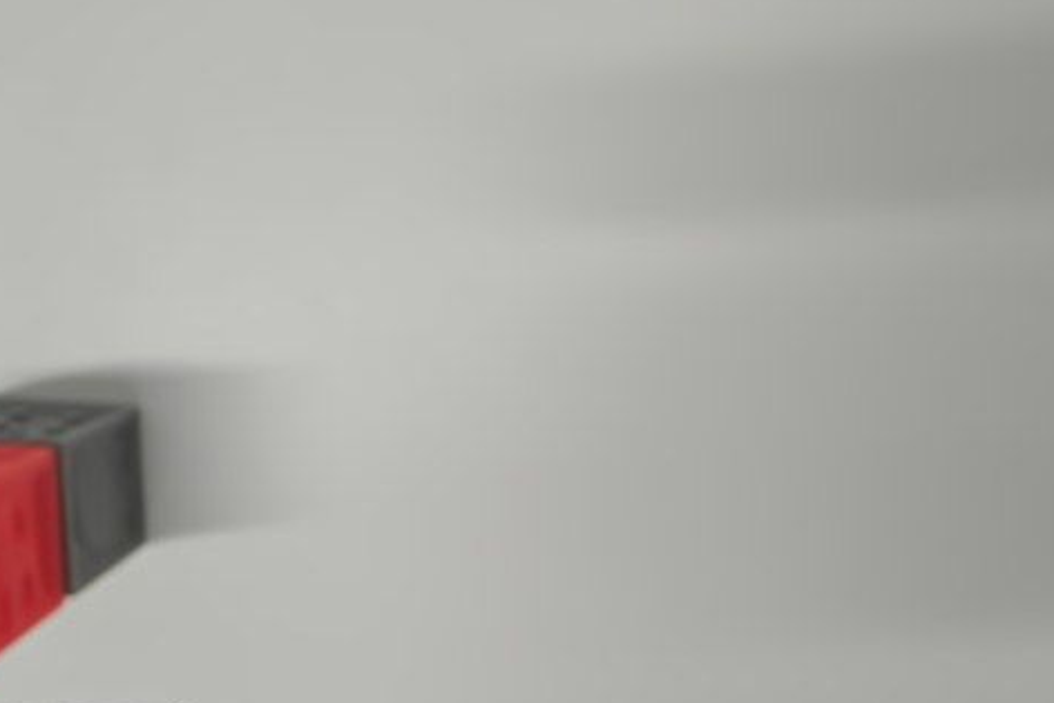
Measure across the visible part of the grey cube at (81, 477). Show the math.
True size ≈ 6.7 cm
Edges: (13, 398), (139, 543)
Apparent size = √((139 − 13)² + (543 − 398)²) = 192 px
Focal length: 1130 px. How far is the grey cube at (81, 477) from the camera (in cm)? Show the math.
Depth = focal length × true size / apparent size = 1130 × 6.7 / 192 = 39.4 cm
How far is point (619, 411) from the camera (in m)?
0.41
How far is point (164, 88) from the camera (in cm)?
38.3
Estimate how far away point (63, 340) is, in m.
0.40
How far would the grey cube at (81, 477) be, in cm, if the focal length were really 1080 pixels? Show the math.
Depth = focal length × true size / apparent size = 1080 × 6.7 / 192 = 37.7 cm
